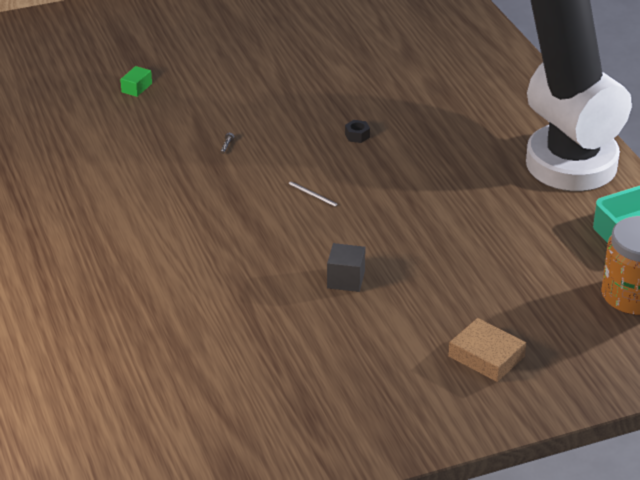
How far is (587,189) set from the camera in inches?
87.29

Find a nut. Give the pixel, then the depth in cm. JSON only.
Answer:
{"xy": [357, 131], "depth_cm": 230.8}

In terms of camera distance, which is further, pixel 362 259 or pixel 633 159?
pixel 633 159

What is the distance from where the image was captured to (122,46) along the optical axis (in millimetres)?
2526

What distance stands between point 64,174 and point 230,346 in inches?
17.22

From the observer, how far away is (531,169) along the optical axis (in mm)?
2244

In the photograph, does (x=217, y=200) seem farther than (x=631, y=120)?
No

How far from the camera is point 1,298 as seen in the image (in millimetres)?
2042

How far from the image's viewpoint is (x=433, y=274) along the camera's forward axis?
2.079 metres

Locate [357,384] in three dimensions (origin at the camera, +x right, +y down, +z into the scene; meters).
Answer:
(0.044, 0.171, 1.916)

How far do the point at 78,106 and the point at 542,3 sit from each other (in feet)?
2.412

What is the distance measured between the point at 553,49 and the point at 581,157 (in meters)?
0.189

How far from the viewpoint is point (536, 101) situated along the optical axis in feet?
7.231

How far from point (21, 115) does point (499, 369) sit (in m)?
0.867

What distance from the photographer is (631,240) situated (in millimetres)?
1974

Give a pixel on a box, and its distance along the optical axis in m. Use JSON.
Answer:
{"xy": [487, 349], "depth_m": 1.929}

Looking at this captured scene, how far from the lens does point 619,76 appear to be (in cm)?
422.3

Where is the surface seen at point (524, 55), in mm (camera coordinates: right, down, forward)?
(317, -286, 2503)

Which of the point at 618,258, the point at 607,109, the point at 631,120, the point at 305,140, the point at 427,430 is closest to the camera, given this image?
the point at 427,430
